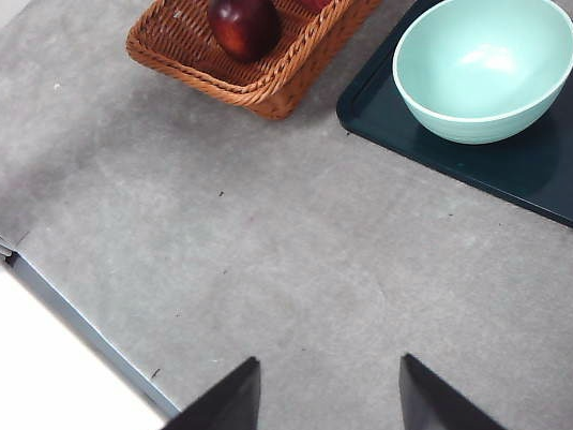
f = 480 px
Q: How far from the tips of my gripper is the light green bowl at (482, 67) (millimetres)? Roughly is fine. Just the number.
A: 339
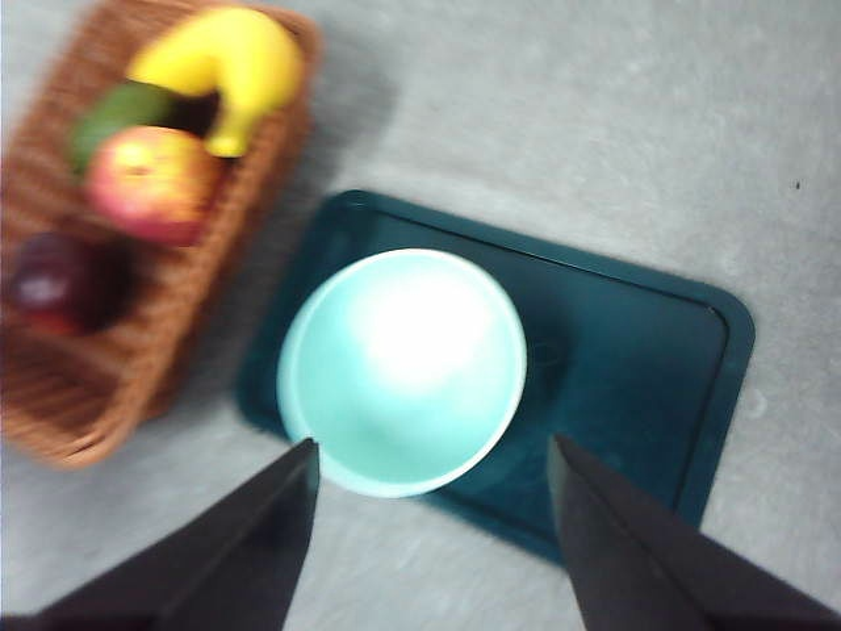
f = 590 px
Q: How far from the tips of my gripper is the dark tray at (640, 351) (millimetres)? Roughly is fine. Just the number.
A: 226
